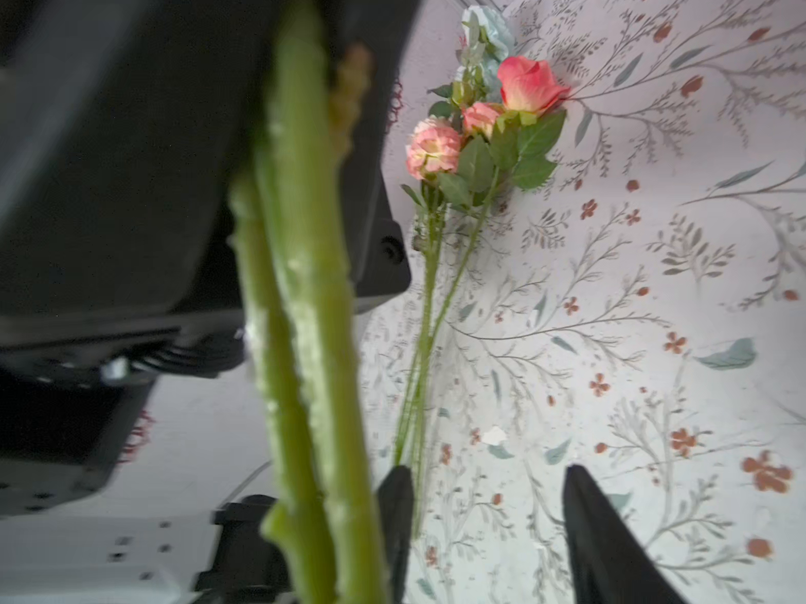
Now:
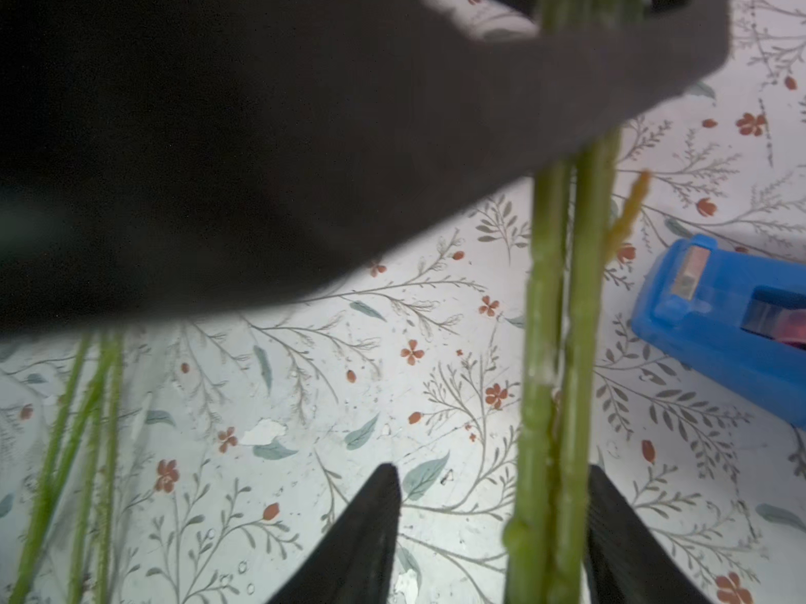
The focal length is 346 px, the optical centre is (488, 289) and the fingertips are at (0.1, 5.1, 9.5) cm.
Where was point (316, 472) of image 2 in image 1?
[525, 477]
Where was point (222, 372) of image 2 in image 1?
[474, 387]
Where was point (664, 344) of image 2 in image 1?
out of view
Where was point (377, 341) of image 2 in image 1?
[570, 372]
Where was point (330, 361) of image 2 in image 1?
[537, 386]
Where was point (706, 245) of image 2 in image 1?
out of view
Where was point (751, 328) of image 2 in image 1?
out of view
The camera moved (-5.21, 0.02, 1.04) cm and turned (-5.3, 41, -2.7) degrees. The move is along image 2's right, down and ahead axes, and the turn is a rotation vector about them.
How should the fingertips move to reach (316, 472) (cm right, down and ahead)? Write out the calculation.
In image 1: (525, 477)
Lens distortion: small
Without the rotation = (525, 477) rotated by (5.3, -41, 2.7) degrees = (241, 467)
Disparity in x = 241 - 316 = -75 px
Pixels from centre = 241 - 488 = -247 px
Depth = (focal length × move right - pixels from centre × move ahead) / disparity = (346 × (-5.21) - (-247) × 1.04) / (-75) = (-1802.66 - (-256.88)) / (-75) = -1545.78 / (-75) = 20.6 cm
Right of the camera ≈ -10.2 cm
Down from the camera ≈ 10.1 cm
Offset = (right, down, depth) - fingertips = (-10.2, 10.1, 20.6) - (0.1, 5.1, 9.5) = (-10.3, 5.0, 11.1) cm
Would the fingertips close on that exact spot? no
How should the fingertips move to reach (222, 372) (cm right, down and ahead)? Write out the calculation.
In image 1: (474, 387)
Lens distortion: small
Without the rotation = (474, 387) rotated by (5.3, -41, 2.7) degrees = (160, 373)
Disparity in x = 160 - 222 = -62 px
Pixels from centre = 160 - 488 = -328 px
Depth = (focal length × move right - pixels from centre × move ahead) / disparity = (346 × (-5.21) - (-328) × 1.04) / (-62) = (-1802.66 - (-341.12)) / (-62) = -1461.54 / (-62) = 23.6 cm
Right of the camera ≈ -18.2 cm
Down from the camera ≈ 5.3 cm
Offset = (right, down, depth) - fingertips = (-18.2, 5.3, 23.6) - (0.1, 5.1, 9.5) = (-18.3, 0.2, 14.1) cm
Would the fingertips close on that exact spot? no
